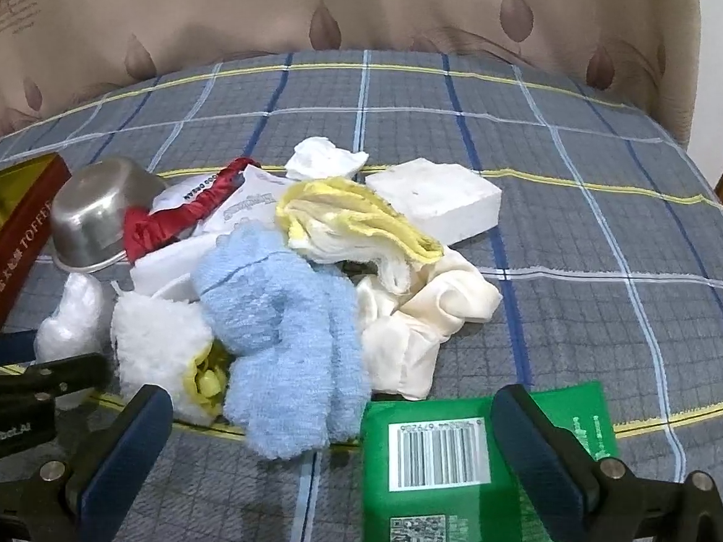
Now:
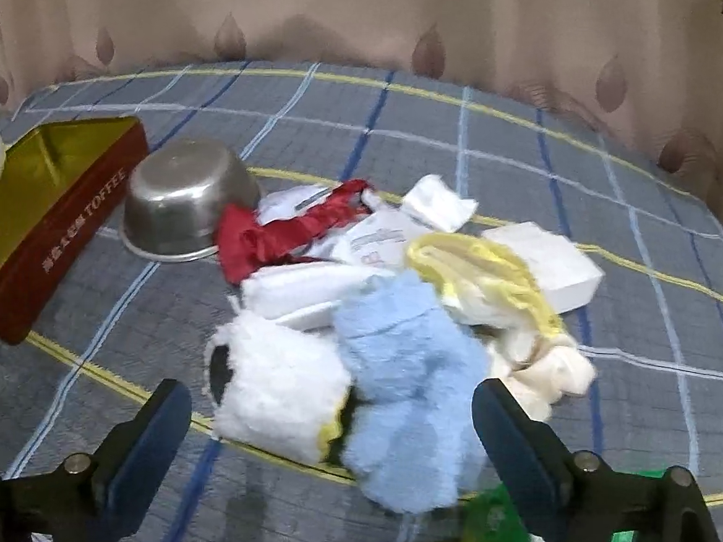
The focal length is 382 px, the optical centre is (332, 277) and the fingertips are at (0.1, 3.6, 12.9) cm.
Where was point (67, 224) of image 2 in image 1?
[6, 259]
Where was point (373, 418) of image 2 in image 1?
[241, 369]
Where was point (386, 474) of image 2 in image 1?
[256, 422]
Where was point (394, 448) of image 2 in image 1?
[258, 395]
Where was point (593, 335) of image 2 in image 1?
[509, 257]
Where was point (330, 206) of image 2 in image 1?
[215, 188]
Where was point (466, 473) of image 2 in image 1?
[340, 414]
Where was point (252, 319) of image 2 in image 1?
[132, 298]
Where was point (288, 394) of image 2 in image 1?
[156, 356]
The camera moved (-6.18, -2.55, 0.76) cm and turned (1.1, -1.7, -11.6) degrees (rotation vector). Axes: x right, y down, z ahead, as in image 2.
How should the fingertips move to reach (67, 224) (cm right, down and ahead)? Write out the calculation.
Same point in image 1: (6, 259)
Lens distortion: too large to triangulate
Estimated depth: about 23.9 cm
Right of the camera: about -20.3 cm
Down from the camera: about -4.1 cm
Offset = (right, down, depth) - fingertips = (-20.3, -4.1, 23.9) - (0.1, 3.6, 12.9) = (-20.4, -7.7, 11.0) cm
Would closing now pinch that exact spot? no
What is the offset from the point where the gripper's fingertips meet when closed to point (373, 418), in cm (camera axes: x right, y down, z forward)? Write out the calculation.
Same point in image 1: (241, 369)
Lens distortion: small
Corrected for the turn = (241, 369) rotated by (-1.1, 1.7, 11.6) degrees = (235, 357)
Parallax in x = 235 - 373 = -138 px
Pixels from centre = 235 - 332 = -97 px
Depth = (focal length * move right - pixels from centre * move ahead) / parallax = (382 * (-6.18) - (-97) * 0.76) / (-138) = (-2360.76 - (-73.72)) / (-138) = -2287.04 / (-138) = 16.6 cm
Right of the camera: about 1.9 cm
Down from the camera: about 6.4 cm
Offset = (right, down, depth) - fingertips = (1.9, 6.4, 16.6) - (0.1, 3.6, 12.9) = (1.8, 2.8, 3.7) cm
Would closing now pinch that exact spot? no
